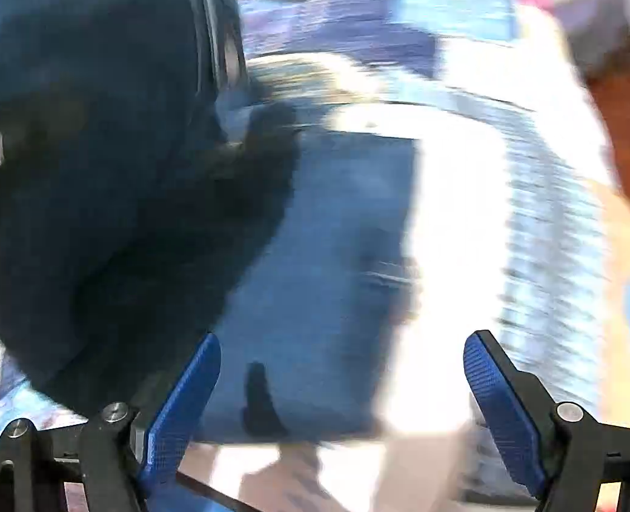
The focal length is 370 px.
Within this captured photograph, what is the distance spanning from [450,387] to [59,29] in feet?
0.66

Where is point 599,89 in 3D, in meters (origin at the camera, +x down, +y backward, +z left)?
(-0.591, -0.949, -1.013)

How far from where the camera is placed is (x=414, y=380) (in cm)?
15.5

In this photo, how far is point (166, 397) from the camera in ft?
0.27

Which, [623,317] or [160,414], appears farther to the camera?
[623,317]

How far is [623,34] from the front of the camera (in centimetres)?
75.8

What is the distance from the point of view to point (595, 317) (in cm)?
16.9

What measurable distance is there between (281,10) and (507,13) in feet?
1.17

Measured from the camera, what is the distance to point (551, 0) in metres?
0.98

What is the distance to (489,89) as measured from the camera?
0.37m

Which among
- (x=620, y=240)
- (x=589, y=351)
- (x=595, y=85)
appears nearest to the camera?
(x=589, y=351)

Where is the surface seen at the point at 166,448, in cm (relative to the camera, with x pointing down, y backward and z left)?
(4.4, -7.2, 3.4)

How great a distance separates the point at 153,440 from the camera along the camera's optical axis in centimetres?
6.7

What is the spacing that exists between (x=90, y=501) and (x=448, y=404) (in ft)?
0.47

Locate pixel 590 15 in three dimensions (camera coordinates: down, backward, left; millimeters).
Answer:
(-785, -778, -893)

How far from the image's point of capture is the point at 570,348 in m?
0.16

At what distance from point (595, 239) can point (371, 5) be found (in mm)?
471

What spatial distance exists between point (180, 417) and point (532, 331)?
0.553ft

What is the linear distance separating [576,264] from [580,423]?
0.16 m

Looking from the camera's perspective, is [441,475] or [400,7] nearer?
[441,475]

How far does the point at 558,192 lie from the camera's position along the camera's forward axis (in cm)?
20.3

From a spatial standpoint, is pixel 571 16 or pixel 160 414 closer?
pixel 160 414

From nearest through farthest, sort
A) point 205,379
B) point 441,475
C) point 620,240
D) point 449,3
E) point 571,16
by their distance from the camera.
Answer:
point 205,379 → point 441,475 → point 620,240 → point 449,3 → point 571,16
